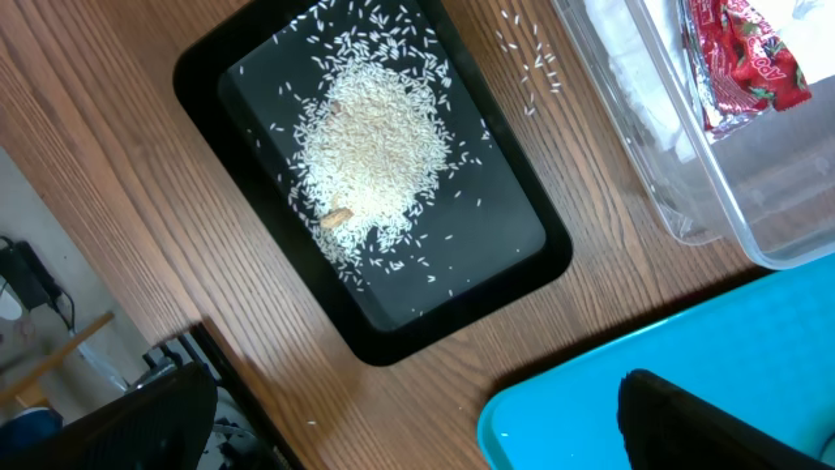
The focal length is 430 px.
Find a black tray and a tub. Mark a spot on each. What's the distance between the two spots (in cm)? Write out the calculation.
Black tray: at (523, 248), depth: about 34.5 cm
Tub: at (731, 196), depth: about 23.1 cm
Difference in the image plane: about 9.3 cm
Depth difference = 34.5 - 23.1 = 11.4 cm
Distance = sqrt(difference in the image plane^2 + depth difference^2) = sqrt(9.3^2 + 11.4^2) = 14.7 cm
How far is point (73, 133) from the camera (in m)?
0.344
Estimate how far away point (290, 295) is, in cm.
36.8
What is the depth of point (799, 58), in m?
0.276
